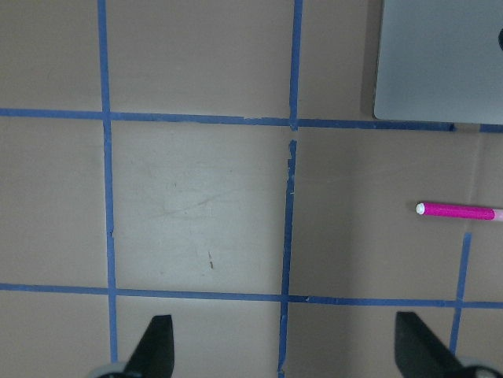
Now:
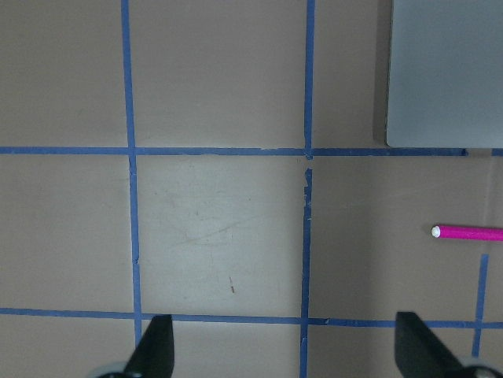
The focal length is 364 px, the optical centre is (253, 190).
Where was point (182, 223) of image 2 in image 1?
[160, 194]
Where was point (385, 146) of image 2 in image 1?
[373, 118]
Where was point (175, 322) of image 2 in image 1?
[150, 298]
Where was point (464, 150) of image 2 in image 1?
[452, 125]
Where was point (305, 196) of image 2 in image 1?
[288, 169]
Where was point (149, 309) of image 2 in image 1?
[124, 285]
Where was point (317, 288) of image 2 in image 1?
[298, 265]
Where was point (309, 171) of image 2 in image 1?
[293, 142]
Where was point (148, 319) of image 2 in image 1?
[123, 296]
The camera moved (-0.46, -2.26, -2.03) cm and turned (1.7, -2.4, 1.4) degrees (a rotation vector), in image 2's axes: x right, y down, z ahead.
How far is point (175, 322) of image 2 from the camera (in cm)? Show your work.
Same point in image 1: (150, 298)
Lens distortion: small
Corrected for the turn = (150, 298) rotated by (-1.7, 2.4, -1.4) degrees = (168, 311)
Disparity in y = 311 - 322 = -11 px
Pixels from centre = 311 - 190 = 121 px
Depth = (focal length · move down - pixels from centre · move ahead) / disparity = (364 · (-2.26) - 121 · (-2.03)) / (-11) = (-822.64 - (-245.63)) / (-11) = -577.01 / (-11) = 52.5 cm
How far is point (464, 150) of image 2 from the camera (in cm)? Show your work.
Same point in image 1: (452, 125)
Lens distortion: small
Corrected for the turn = (452, 125) rotated by (-1.7, 2.4, -1.4) degrees = (470, 130)
Disparity in y = 130 - 150 = -20 px
Pixels from centre = 130 - 190 = -60 px
Depth = (focal length · move down - pixels from centre · move ahead) / disparity = (364 · (-2.26) - (-60) · (-2.03)) / (-20) = (-822.64 - 121.8) / (-20) = -944.44 / (-20) = 47.2 cm
